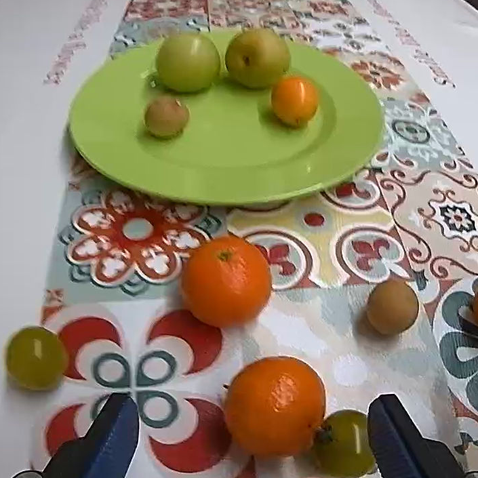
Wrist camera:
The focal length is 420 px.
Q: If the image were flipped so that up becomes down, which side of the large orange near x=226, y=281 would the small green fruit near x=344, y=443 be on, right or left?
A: right
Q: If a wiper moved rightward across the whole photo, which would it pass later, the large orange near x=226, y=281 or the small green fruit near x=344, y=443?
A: the small green fruit
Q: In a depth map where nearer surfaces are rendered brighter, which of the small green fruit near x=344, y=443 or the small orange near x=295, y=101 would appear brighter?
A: the small green fruit
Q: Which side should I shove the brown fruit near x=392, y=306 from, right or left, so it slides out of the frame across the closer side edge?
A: left
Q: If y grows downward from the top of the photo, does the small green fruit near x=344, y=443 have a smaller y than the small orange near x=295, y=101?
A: no
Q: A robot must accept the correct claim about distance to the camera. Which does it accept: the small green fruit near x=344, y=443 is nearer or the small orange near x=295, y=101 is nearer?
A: the small green fruit is nearer
